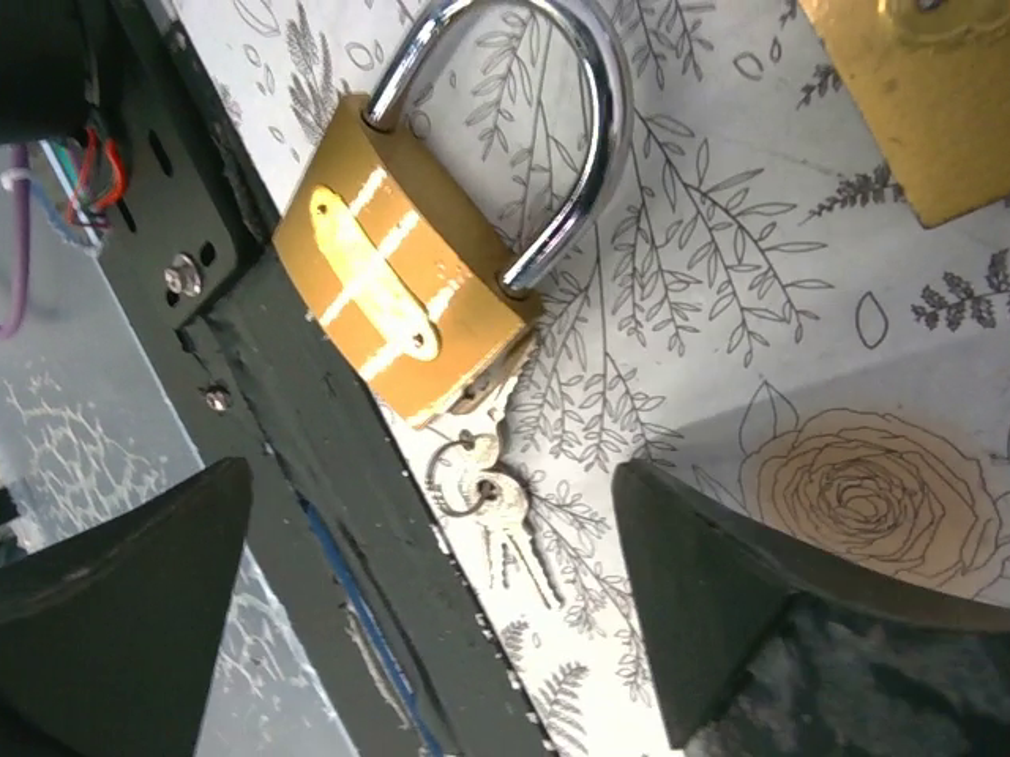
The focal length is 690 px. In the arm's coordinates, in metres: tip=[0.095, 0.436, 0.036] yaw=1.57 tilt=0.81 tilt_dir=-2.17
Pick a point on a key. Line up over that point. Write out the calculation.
Key: pixel (502, 516)
Going straight down, the gripper lands at: (516, 417)
Error right in the picture ≈ -0.003 m
Error up in the picture ≈ -0.031 m
Picture right, in the arm's axes = (cos(yaw), sin(yaw)) = (cos(1.57), sin(1.57)) = (0.001, 1.000)
Picture up, in the arm's axes = (-sin(yaw), cos(yaw)) = (-1.000, 0.001)
Move = error right × picture right + error up × picture up = -0.003 × (0.001, 1.000) + (-0.031) × (-1.000, 0.001) = (0.031, -0.003) m
New position = tip + move = (0.095, 0.436) + (0.031, -0.003) = (0.126, 0.433) m
Length of the move = √(0.031² + (-0.003)²) = 0.031 m
Lined up already (within 0.02 m)? 0.031 ≥ 0.02, so no
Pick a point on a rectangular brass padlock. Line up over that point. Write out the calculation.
Rectangular brass padlock: pixel (968, 71)
Going straight down, the gripper lands at: (516, 417)
Error right in the picture ≈ 0.074 m
Error up in the picture ≈ 0.080 m
Picture right, in the arm's axes = (cos(yaw), sin(yaw)) = (cos(1.57), sin(1.57)) = (0.001, 1.000)
Picture up, in the arm's axes = (-sin(yaw), cos(yaw)) = (-1.000, 0.001)
Move = error right × picture right + error up × picture up = 0.074 × (0.001, 1.000) + 0.080 × (-1.000, 0.001) = (-0.080, 0.074) m
New position = tip + move = (0.095, 0.436) + (-0.080, 0.074) = (0.015, 0.510) m
Length of the move = √((-0.080)² + 0.074²) = 0.109 m
Lined up already (within 0.02 m)? 0.109 ≥ 0.02, so no
